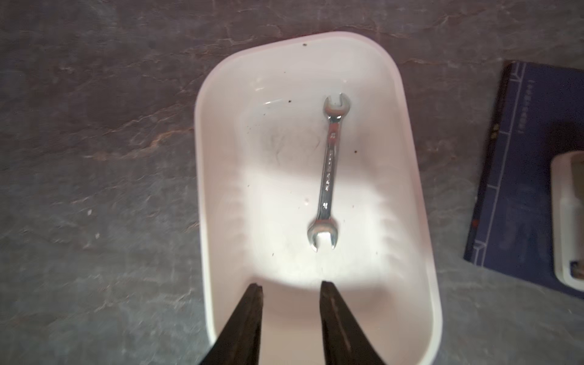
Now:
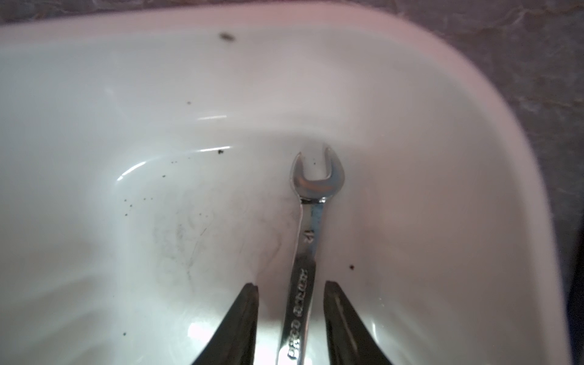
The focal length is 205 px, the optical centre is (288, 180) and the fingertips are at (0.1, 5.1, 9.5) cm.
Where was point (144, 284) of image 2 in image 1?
[256, 162]
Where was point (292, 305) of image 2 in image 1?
[326, 167]
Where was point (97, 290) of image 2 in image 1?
[236, 164]
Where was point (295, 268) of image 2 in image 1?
[326, 151]
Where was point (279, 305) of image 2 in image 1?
[320, 168]
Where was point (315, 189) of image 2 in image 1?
[335, 113]
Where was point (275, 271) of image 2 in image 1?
[317, 154]
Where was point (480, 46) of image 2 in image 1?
[422, 37]
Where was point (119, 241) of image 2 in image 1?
[246, 142]
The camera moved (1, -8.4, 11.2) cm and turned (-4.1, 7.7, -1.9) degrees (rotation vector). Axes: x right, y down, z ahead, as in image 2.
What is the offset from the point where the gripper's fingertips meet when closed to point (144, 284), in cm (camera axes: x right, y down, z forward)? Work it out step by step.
Match in image 1: (256, 162)
Lens distortion: small
Corrected for the turn = (256, 162) rotated by (4.1, -7.7, 1.9) degrees = (227, 145)
Parallax in y = 145 - 284 = -139 px
Pixels from centre = 145 - 180 = -35 px
Depth = (focal length * move down - pixels from centre * move ahead) / parallax = (205 * (-8.4) - (-35) * 11.2) / (-139) = (-1722 - (-392)) / (-139) = -1330 / (-139) = 9.6 cm
Right of the camera ≈ -6.8 cm
Down from the camera ≈ 4.5 cm
From the fingertips = (right, down, depth) - fingertips = (-6.8, 4.5, 9.6) - (0.1, 5.1, 9.5) = (-6.9, -0.6, 0.1) cm
Would closing now pinch that exact spot? no
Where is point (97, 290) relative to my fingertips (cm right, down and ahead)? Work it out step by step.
Match in image 1: (236, 164)
Lens distortion: small
Corrected for the turn = (236, 164) rotated by (4.1, -7.7, 1.9) degrees = (206, 146)
Parallax in y = 146 - 290 = -144 px
Pixels from centre = 146 - 180 = -34 px
Depth = (focal length * move down - pixels from centre * move ahead) / parallax = (205 * (-8.4) - (-34) * 11.2) / (-144) = (-1722 - (-380.8)) / (-144) = -1341.2 / (-144) = 9.3 cm
Right of the camera ≈ -8.7 cm
Down from the camera ≈ 4.7 cm
From the fingertips = (right, down, depth) - fingertips = (-8.7, 4.7, 9.3) - (0.1, 5.1, 9.5) = (-8.8, -0.4, -0.2) cm
Would closing now pinch that exact spot? no
